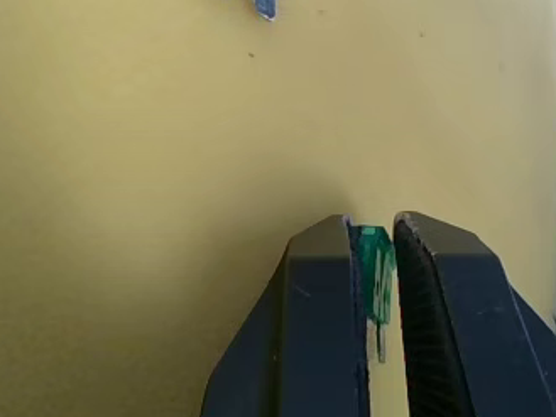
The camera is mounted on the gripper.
1. How much distance separates the camera from point (431, 260) in m? Answer in JSON.
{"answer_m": 0.08}
2. Relative to the camera, is point (394, 282) farther off than point (53, 390)? Answer in JSON.
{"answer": true}
3. Given point (88, 341) and point (242, 122), return the one farther from the camera. Answer in JSON.
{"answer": "point (242, 122)"}
4. What's the camera's distance to point (357, 132) in m? Answer in JSON.
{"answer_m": 0.13}
5. Need depth of point (266, 37) from the camera. (Unit: m) Answer in JSON.
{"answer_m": 0.11}
